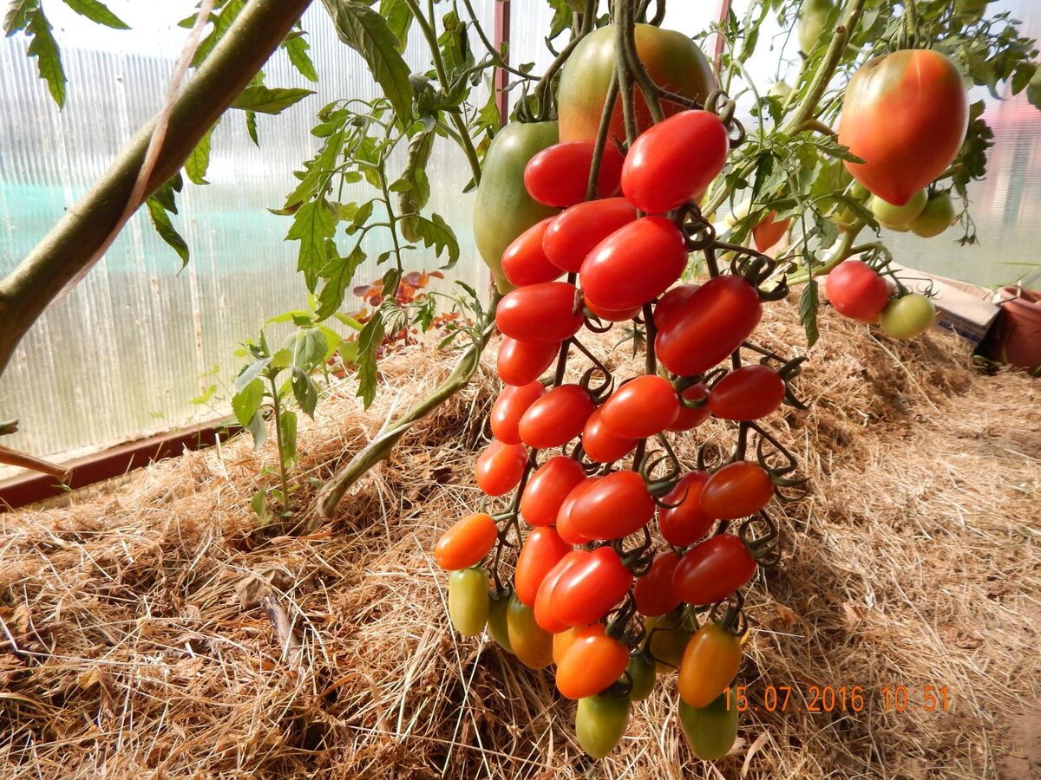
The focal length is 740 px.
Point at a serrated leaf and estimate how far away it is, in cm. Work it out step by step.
Location: (46, 54)
Opposite edges: (32, 10), (62, 106)
Size in the image = √((62 - 32)² + (106 - 10)²) = 101 px
Actual size ≈ 4.9 cm
Depth = focal length × actual size / size in the image = 740 × 4.9 / 101 = 35.9 cm
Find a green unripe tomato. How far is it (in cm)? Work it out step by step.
Location: (468, 600)
Opposite edges: (468, 635), (470, 567)
Size in the image = √((470 - 468)² + (635 - 567)²) = 68 px
Actual size ≈ 3.4 cm
Depth = focal length × actual size / size in the image = 740 × 3.4 / 68 = 37.0 cm
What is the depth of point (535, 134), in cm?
33.4
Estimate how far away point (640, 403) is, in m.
0.252
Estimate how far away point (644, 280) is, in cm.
23.4
